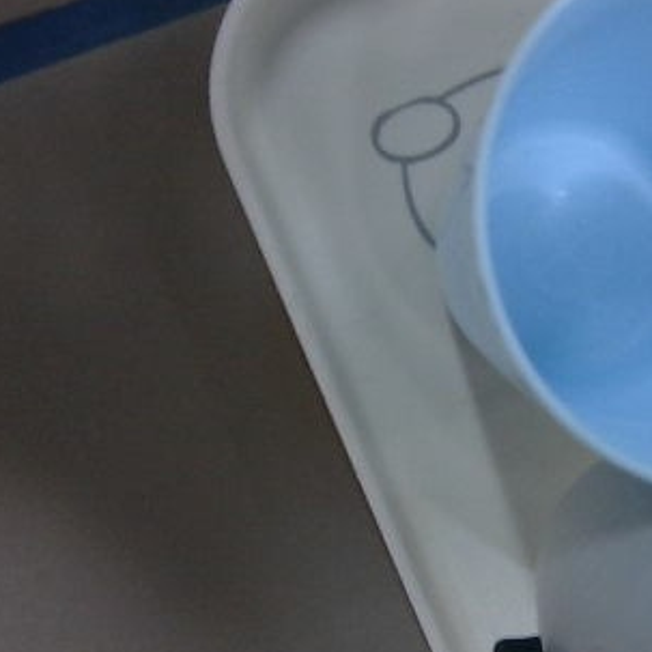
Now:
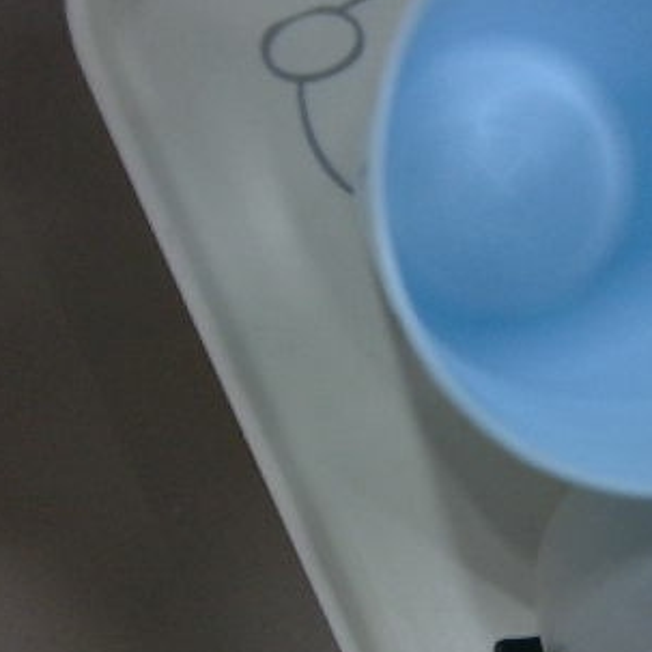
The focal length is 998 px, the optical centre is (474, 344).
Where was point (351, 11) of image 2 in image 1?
[449, 100]
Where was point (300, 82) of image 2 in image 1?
[404, 163]
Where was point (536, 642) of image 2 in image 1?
on the gripper
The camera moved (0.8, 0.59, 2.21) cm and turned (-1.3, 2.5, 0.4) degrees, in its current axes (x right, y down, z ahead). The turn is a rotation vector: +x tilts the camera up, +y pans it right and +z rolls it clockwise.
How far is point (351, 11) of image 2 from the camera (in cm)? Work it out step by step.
Match in image 1: (449, 100)
Lens distortion: small
Without the rotation = (449, 100) rotated by (1.3, -2.5, -0.4) degrees = (403, 76)
Shift in y = 76 - 11 = 65 px
Pixels from centre = 76 - 344 = -268 px
Depth = (focal length × move down - pixels from centre × move ahead) / shift = (998 × 0.59 - (-268) × 2.21) / 65 = (588.82 - (-592.28)) / 65 = 1181.1 / 65 = 18.2 cm
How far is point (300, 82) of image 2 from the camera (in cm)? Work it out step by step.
Match in image 1: (404, 163)
Lens distortion: small
Without the rotation = (404, 163) rotated by (1.3, -2.5, -0.4) degrees = (358, 139)
Shift in x = 358 - 300 = 58 px
Pixels from centre = 358 - 474 = -116 px
Depth = (focal length × move right - pixels from centre × move ahead) / shift = (998 × 0.8 - (-116) × 2.21) / 58 = (798.4 - (-256.36)) / 58 = 1054.76 / 58 = 18.2 cm
